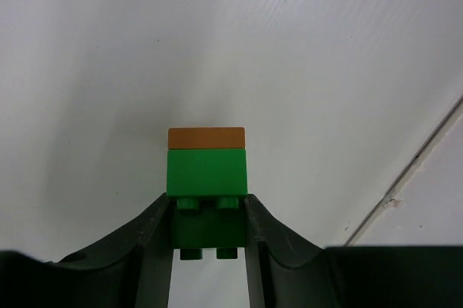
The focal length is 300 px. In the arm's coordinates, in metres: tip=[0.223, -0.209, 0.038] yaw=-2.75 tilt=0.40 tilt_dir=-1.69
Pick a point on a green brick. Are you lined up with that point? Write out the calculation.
Green brick: at (199, 172)
Going straight down, the gripper lands at: (209, 198)
Error right in the image ≈ -0.006 m
Error up in the image ≈ 0.025 m
Image right, in the arm's axes = (cos(yaw), sin(yaw)) = (cos(-2.75), sin(-2.75)) = (-0.924, -0.382)
Image up, in the arm's axes = (-sin(yaw), cos(yaw)) = (0.382, -0.924)
Move = error right × image right + error up × image up = -0.006 × (-0.924, -0.382) + 0.025 × (0.382, -0.924) = (0.015, -0.021) m
New position = tip + move = (0.223, -0.209) + (0.015, -0.021) = (0.238, -0.230) m
Distance to move = √(0.015² + (-0.021)²) = 0.026 m
Lined up (within 0.02 m)? 0.026 ≥ 0.02, so no
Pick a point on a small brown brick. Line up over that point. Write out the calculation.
Small brown brick: at (182, 138)
Going straight down, the gripper lands at: (209, 198)
Error right in the image ≈ -0.011 m
Error up in the image ≈ 0.036 m
Image right, in the arm's axes = (cos(yaw), sin(yaw)) = (cos(-2.75), sin(-2.75)) = (-0.924, -0.382)
Image up, in the arm's axes = (-sin(yaw), cos(yaw)) = (0.382, -0.924)
Move = error right × image right + error up × image up = -0.011 × (-0.924, -0.382) + 0.036 × (0.382, -0.924) = (0.024, -0.029) m
New position = tip + move = (0.223, -0.209) + (0.024, -0.029) = (0.247, -0.238) m
Distance to move = √(0.024² + (-0.029)²) = 0.038 m
Already lined up (within 0.02 m)? 0.038 ≥ 0.02, so no
